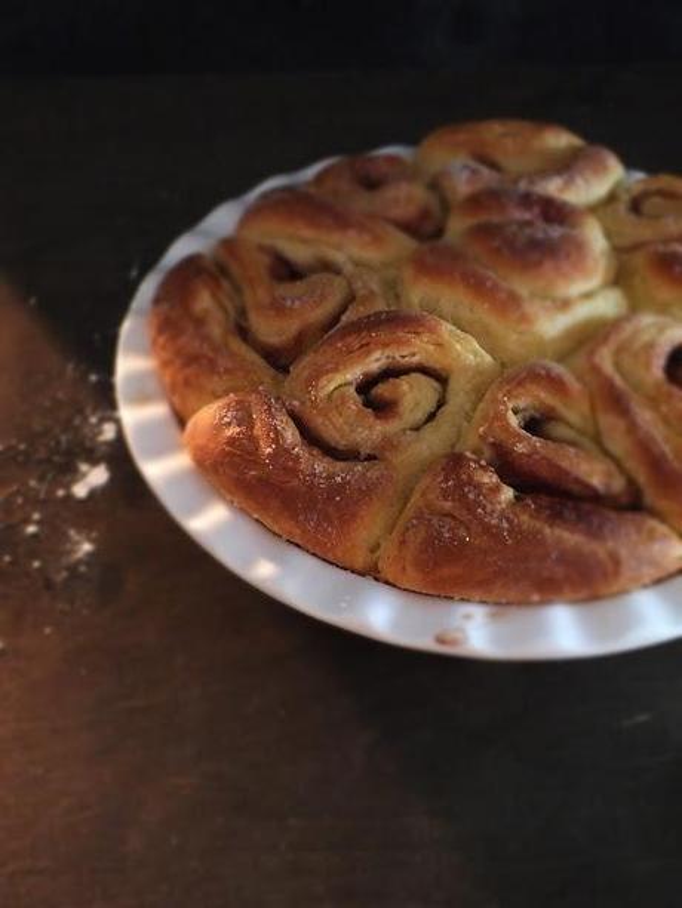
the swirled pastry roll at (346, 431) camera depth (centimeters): 50.6
